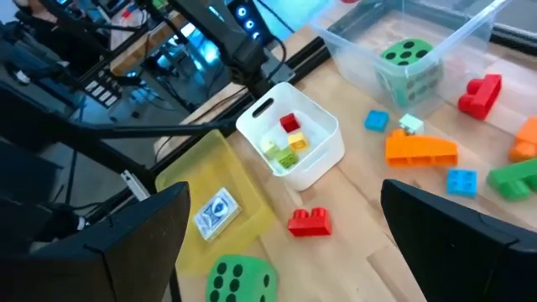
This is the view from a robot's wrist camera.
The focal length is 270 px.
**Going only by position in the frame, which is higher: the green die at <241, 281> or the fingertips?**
the fingertips

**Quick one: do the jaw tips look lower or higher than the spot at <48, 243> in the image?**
higher

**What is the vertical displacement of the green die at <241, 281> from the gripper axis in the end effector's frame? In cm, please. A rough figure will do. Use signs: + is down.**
25

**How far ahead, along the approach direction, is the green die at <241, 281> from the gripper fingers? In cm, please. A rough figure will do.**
19

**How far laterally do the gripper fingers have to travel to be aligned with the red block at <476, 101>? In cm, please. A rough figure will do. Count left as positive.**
-30

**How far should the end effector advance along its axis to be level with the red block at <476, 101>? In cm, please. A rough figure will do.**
31

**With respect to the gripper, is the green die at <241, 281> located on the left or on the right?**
left

